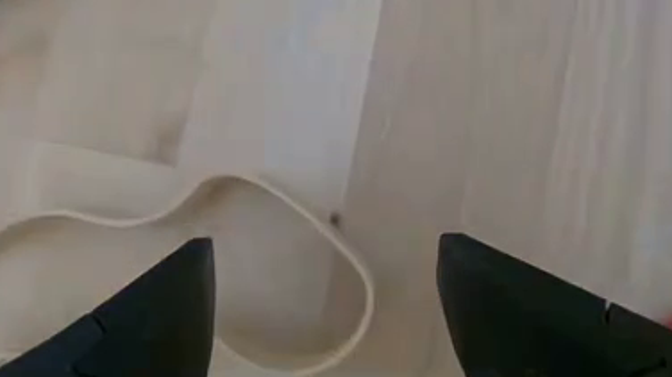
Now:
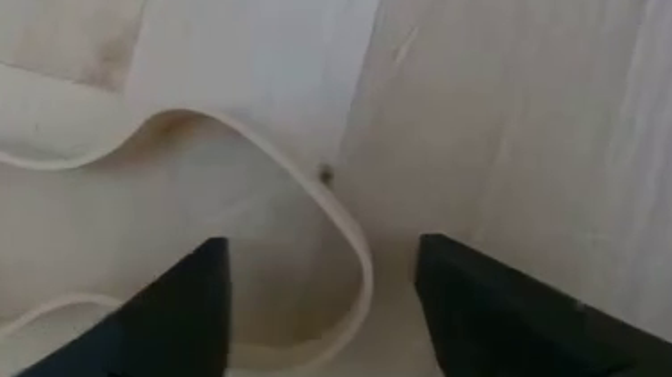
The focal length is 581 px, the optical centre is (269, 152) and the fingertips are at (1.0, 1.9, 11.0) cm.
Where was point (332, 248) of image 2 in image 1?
[343, 275]
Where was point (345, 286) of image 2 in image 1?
[354, 307]
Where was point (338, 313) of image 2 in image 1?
[352, 328]
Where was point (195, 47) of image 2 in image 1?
[230, 129]
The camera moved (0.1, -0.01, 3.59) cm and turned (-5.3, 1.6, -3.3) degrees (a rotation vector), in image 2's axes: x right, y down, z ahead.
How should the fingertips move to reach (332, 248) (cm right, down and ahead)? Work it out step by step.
Match in image 1: (343, 275)
Lens distortion: small
With the camera's turn undone = (343, 275) rotated by (5.3, -1.6, 3.3) degrees = (320, 223)
Disparity in y = 223 - 248 = -25 px
Pixels from centre = 223 - 152 = 71 px
Depth = (focal length * move down - pixels from centre * move ahead) / disparity = (581 * (-0.01) - 71 * 3.59) / (-25) = (-5.81 - 254.89) / (-25) = -260.7 / (-25) = 10.4 cm
Right of the camera = (x - centre x) * depth / focal length = (332 - 269) * 10.4 / 581 = 1.1 cm
Down from the camera = (y - centre y) * depth / focal length = (248 - 152) * 10.4 / 581 = 1.7 cm
Offset = (right, down, depth) - fingertips = (1.1, 1.7, 10.4) - (1.0, 1.9, 11.0) = (0.1, -0.2, -0.6) cm
Between the fingers? yes
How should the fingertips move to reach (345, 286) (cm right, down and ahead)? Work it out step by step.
Match in image 1: (354, 307)
Lens distortion: small
With the camera's turn undone = (354, 307) rotated by (5.3, -1.6, 3.3) degrees = (329, 254)
Disparity in y = 254 - 286 = -32 px
Pixels from centre = 254 - 152 = 102 px
Depth = (focal length * move down - pixels from centre * move ahead) / disparity = (581 * (-0.01) - 102 * 3.59) / (-32) = (-5.81 - 366.18) / (-32) = -371.99 / (-32) = 11.6 cm
Right of the camera = (x - centre x) * depth / focal length = (345 - 269) * 11.6 / 581 = 1.5 cm
Down from the camera = (y - centre y) * depth / focal length = (286 - 152) * 11.6 / 581 = 2.7 cm
Offset = (right, down, depth) - fingertips = (1.5, 2.7, 11.6) - (1.0, 1.9, 11.0) = (0.5, 0.8, 0.6) cm
Between the fingers? yes
